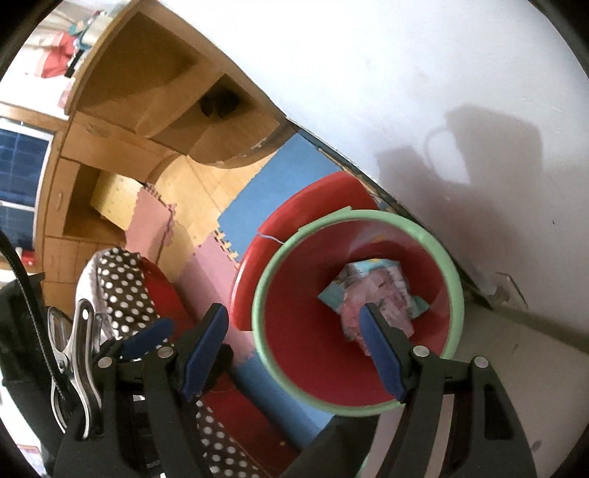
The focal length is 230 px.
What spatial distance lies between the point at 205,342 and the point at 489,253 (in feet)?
1.326

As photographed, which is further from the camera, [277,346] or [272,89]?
[272,89]

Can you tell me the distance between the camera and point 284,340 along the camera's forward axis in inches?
11.90

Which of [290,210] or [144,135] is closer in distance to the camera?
[290,210]

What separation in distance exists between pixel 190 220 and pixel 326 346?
99.0cm

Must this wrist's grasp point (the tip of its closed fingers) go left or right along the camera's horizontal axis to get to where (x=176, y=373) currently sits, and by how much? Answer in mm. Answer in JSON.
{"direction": "left", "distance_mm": 44}

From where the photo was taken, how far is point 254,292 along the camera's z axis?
1.004ft

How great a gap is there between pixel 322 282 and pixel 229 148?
732 millimetres

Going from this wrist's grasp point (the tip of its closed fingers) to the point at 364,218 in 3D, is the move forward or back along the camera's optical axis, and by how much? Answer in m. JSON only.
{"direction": "forward", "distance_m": 0.111}

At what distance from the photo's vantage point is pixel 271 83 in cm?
45.8

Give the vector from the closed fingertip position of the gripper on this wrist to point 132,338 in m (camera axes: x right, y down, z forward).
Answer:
(-0.139, 0.042, 0.010)

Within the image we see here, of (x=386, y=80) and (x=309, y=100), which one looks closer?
(x=386, y=80)

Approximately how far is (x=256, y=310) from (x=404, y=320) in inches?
10.29

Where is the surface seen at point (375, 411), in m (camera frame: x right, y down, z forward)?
(0.087, 0.186, 0.189)

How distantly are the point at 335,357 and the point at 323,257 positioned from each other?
0.171m

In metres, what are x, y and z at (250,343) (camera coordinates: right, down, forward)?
(-0.190, 0.397, 0.836)

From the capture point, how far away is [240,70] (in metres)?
0.485

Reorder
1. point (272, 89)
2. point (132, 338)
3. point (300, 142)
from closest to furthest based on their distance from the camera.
point (132, 338)
point (272, 89)
point (300, 142)

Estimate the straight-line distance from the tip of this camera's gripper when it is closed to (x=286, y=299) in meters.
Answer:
0.207

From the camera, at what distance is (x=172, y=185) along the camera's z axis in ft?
3.943

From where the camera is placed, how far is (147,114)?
2.128 ft

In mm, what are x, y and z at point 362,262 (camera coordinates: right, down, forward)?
(122, 33, 411)

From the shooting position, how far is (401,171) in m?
0.366

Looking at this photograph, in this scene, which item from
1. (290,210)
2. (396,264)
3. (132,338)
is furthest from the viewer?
(396,264)

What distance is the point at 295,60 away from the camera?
25.9 cm

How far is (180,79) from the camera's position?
0.568m

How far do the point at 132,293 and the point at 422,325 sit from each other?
3.070 feet
